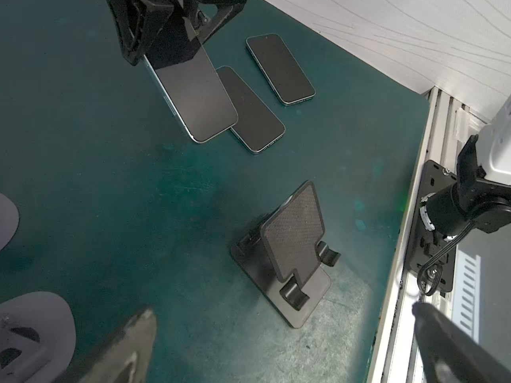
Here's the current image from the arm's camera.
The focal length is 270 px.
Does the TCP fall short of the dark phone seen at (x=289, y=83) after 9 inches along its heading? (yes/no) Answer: Yes.
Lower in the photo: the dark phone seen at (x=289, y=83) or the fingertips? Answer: The fingertips.
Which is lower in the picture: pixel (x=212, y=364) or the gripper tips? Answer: Pixel (x=212, y=364).
